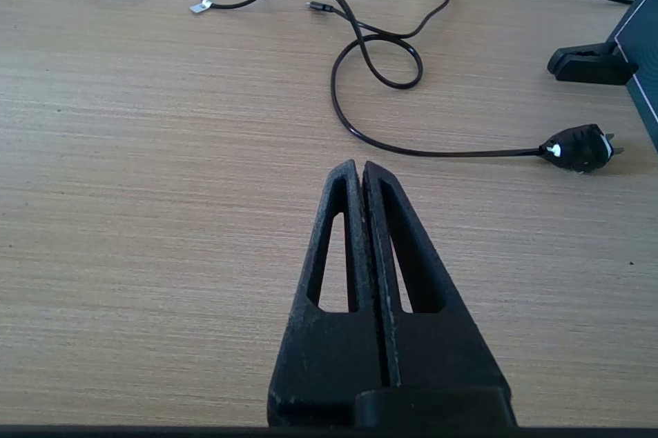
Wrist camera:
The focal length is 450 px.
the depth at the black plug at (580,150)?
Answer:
11.3 in
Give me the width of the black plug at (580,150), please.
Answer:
1.2 in
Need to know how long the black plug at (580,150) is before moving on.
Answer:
1.7 in
